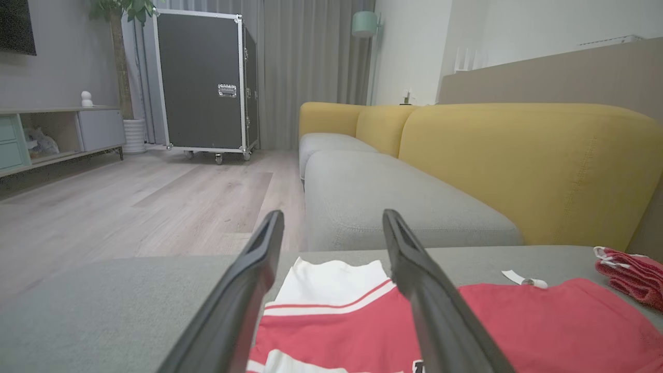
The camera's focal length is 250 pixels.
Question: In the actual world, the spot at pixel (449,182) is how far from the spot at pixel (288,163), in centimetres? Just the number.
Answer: 192.6

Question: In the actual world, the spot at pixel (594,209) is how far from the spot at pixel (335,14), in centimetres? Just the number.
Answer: 361.1

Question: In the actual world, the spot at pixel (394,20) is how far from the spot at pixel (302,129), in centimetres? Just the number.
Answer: 151.6

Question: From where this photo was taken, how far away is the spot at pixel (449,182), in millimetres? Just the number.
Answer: 1105

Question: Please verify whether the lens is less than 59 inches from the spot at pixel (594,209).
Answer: Yes.

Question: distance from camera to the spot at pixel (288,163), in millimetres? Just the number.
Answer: 2735

